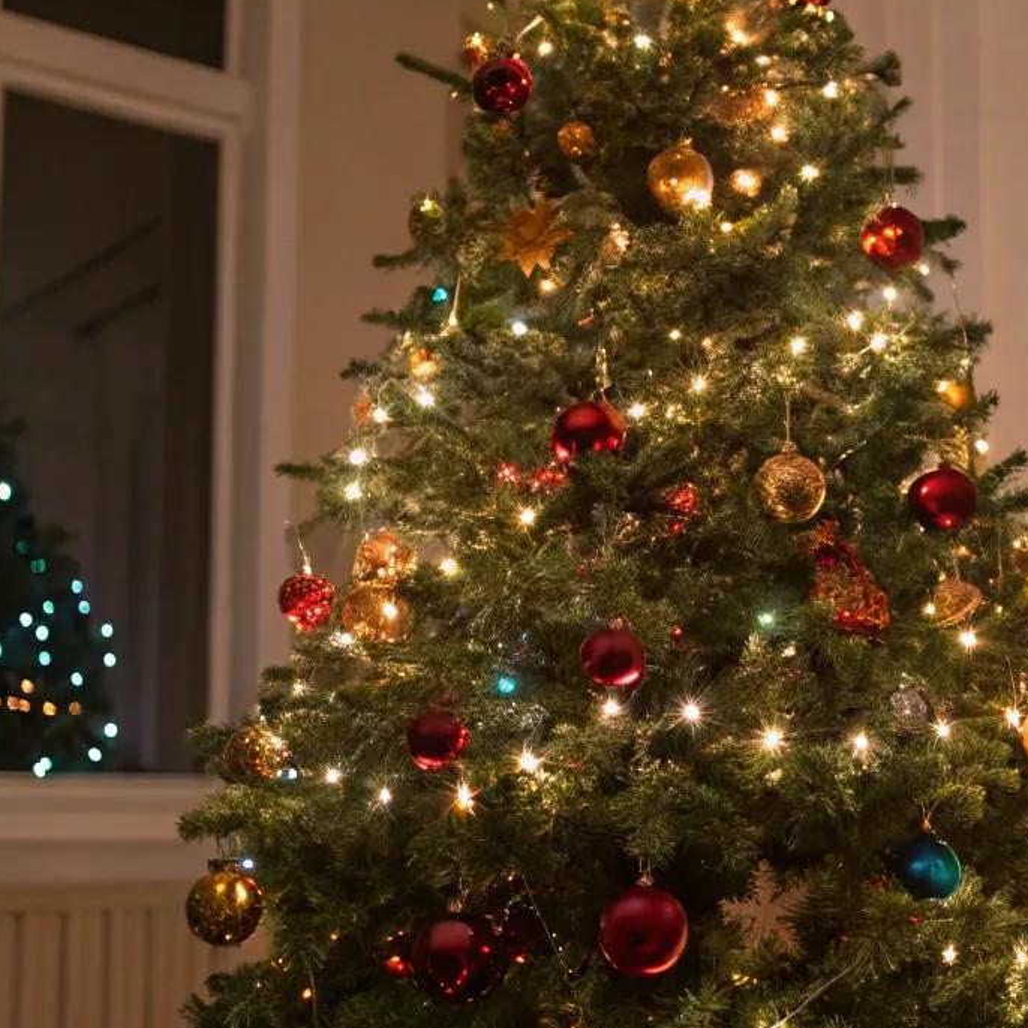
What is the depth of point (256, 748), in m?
2.156
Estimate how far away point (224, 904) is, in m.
2.104
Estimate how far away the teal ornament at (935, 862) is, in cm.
184.6
